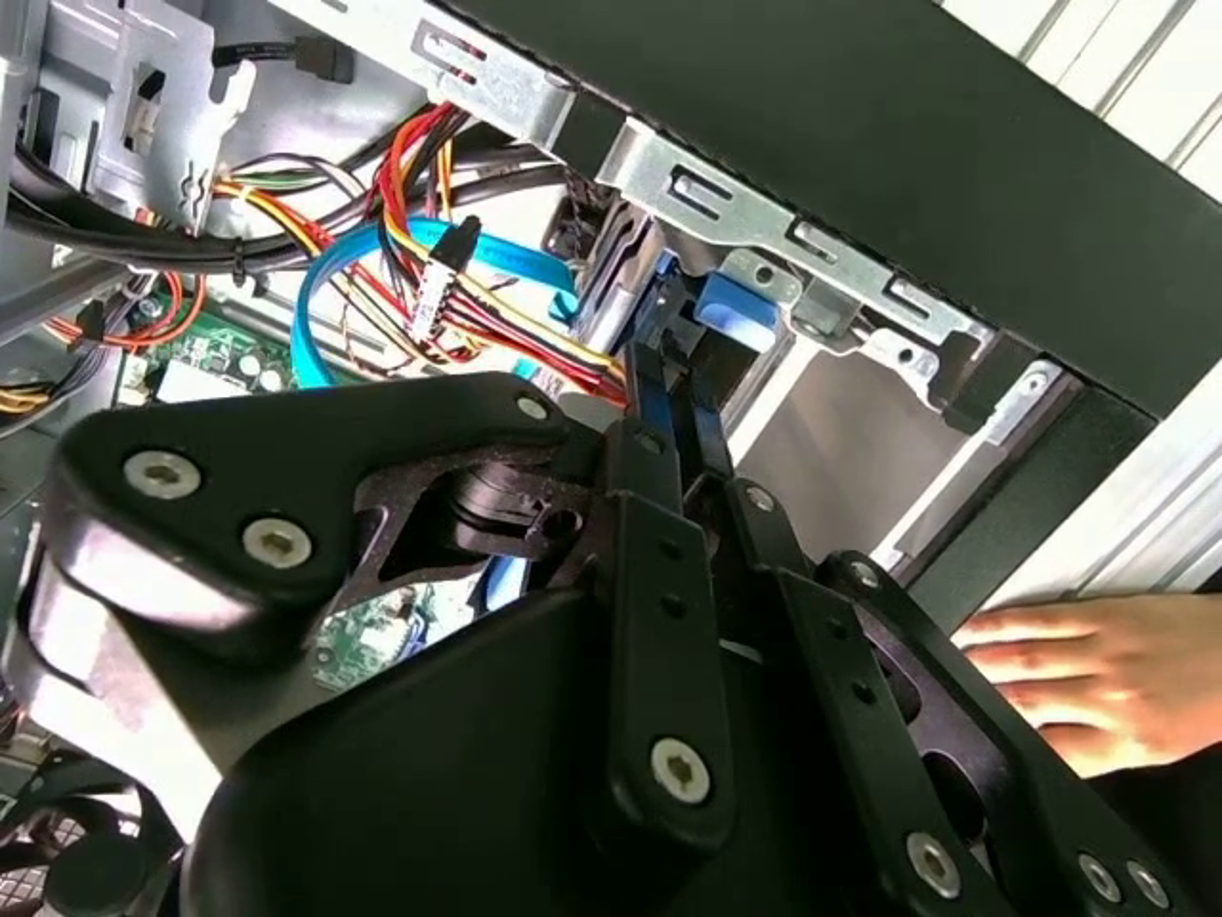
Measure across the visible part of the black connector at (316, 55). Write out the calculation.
Real size ≈ 2.1 cm
Opposite edges: (295, 48), (354, 68)
Size in pixels = √((354 - 295)² + (68 - 48)²) = 62 px
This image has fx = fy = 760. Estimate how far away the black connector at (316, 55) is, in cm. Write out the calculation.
Distance = focal length × real size / size in pixels = 760 × 2.1 / 62 = 25.7 cm
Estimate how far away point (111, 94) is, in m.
0.222
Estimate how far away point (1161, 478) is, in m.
0.362
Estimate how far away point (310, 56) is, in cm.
26.4
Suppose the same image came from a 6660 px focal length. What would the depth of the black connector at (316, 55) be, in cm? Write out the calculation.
Distance = focal length × real size / size in pixels = 6660 × 2.1 / 62 = 225.6 cm
